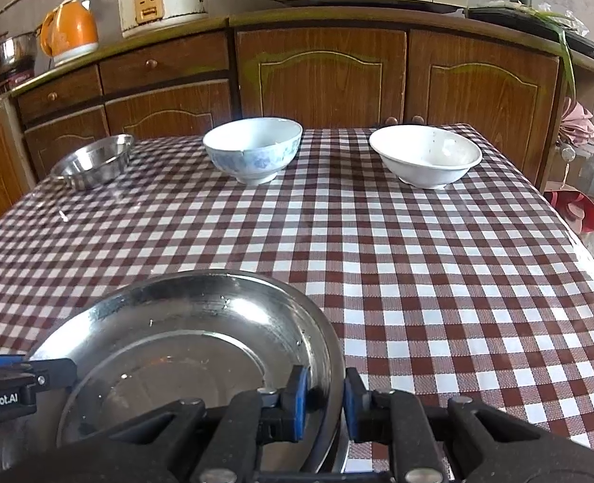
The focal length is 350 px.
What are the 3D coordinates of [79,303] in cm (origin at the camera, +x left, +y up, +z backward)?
(21.6, -5.3, -29.7)

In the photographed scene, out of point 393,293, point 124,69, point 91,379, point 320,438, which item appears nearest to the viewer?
point 320,438

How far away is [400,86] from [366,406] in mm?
753

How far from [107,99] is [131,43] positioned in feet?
0.570

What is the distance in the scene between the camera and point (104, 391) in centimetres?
17.3

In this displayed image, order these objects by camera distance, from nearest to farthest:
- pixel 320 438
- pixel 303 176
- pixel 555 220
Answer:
1. pixel 320 438
2. pixel 555 220
3. pixel 303 176

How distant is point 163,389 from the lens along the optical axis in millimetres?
171

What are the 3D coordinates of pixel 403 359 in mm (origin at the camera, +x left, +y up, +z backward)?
(-72, -79, -222)

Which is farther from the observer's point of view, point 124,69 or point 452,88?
point 124,69

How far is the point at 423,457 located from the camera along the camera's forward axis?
0.055 metres

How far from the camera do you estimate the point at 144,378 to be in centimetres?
17.9

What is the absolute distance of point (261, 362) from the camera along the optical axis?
0.574 feet

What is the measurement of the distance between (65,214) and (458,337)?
1.767 ft

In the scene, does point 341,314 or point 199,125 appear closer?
point 341,314

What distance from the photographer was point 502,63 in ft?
2.021

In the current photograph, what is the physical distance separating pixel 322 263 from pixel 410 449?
0.834ft

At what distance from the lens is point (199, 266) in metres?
0.325

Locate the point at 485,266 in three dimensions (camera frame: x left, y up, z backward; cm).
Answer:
(-17.6, -1.9, -29.5)

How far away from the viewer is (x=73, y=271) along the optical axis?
1.120 feet

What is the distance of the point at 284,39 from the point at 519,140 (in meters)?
0.590

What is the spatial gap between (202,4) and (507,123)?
88.3cm

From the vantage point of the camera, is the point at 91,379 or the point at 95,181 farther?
the point at 95,181

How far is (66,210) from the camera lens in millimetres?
465
